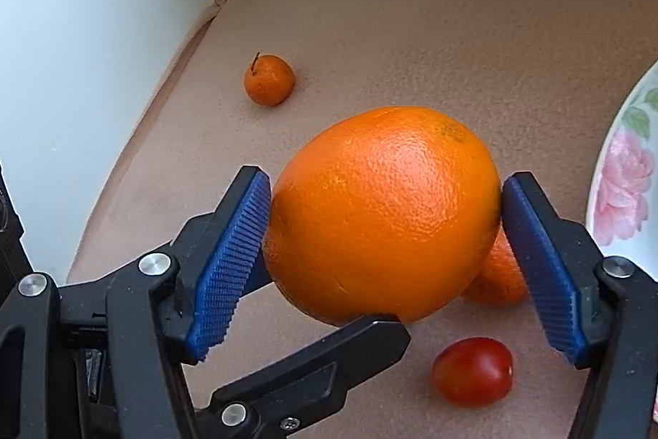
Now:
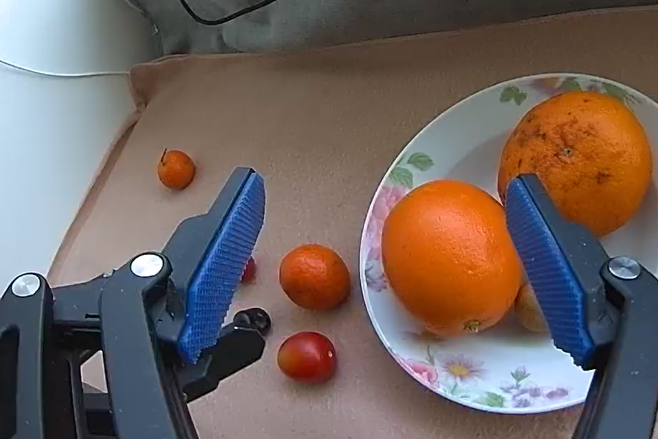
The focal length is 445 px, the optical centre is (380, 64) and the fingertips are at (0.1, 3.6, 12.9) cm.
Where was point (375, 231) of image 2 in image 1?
[606, 192]
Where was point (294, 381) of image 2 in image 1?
[451, 401]
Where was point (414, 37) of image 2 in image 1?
out of view
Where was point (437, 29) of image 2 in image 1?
out of view
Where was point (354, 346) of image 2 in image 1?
[538, 356]
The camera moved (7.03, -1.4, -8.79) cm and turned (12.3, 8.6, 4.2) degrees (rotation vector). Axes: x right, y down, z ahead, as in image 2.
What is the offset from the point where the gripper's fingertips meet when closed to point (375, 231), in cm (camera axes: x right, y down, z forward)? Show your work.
Same point in image 1: (606, 192)
Lens distortion: too large to triangulate
Depth by eye ≈ 23.0 cm
Right of the camera ≈ -0.3 cm
Down from the camera ≈ 9.1 cm
From the fingertips = (right, down, depth) - fingertips = (-0.3, 9.1, 23.0) - (0.1, 3.6, 12.9) = (-0.4, 5.5, 10.1) cm
Would the fingertips close on that exact spot? no
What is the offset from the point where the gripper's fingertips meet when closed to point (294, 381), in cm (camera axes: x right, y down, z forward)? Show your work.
Same point in image 1: (451, 401)
Lens distortion: significant, but it mostly cancels in the depth
With the camera's turn undone = (451, 401) rotated by (-12.3, -8.6, -4.2) degrees = (425, 569)
Shift in y = 569 - 381 = 188 px
Pixels from centre = 569 - 64 = 505 px
Depth = (focal length * move down - pixels from centre * move ahead) / shift = (445 * (-1.4) - 505 * (-8.79)) / 188 = (-623 - (-4438.95)) / 188 = 3815.95 / 188 = 20.3 cm
Right of the camera ≈ -4.9 cm
Down from the camera ≈ 18.1 cm
From the fingertips = (right, down, depth) - fingertips = (-4.9, 18.1, 20.3) - (0.1, 3.6, 12.9) = (-5.0, 14.5, 7.4) cm
Would the fingertips close on that exact spot? no
